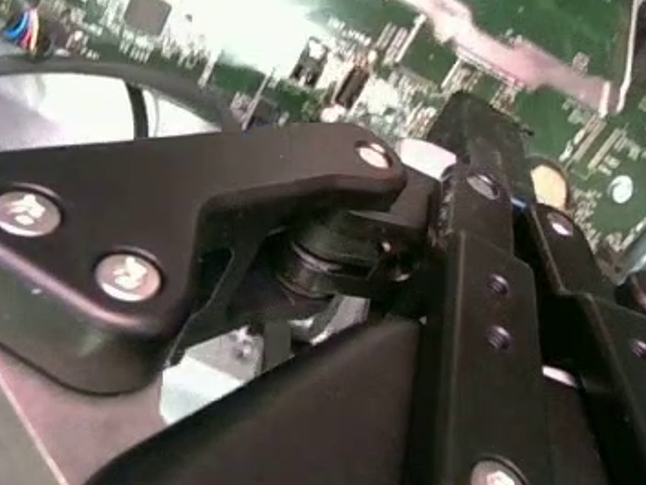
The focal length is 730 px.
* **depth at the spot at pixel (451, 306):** 3.3 inches
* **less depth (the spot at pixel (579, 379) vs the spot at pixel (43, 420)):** the spot at pixel (43, 420)
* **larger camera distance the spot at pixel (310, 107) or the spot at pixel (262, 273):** the spot at pixel (310, 107)
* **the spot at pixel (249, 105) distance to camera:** 8.5 inches
